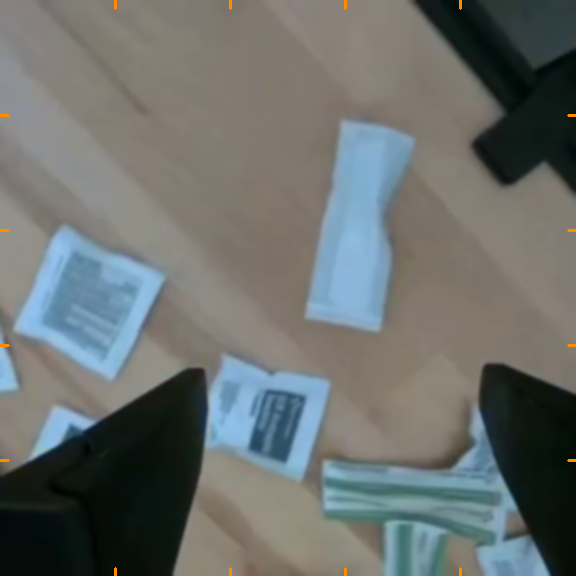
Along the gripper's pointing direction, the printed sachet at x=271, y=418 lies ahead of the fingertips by 11.3 centimetres.
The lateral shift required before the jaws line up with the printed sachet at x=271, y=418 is 2.1 centimetres to the left.
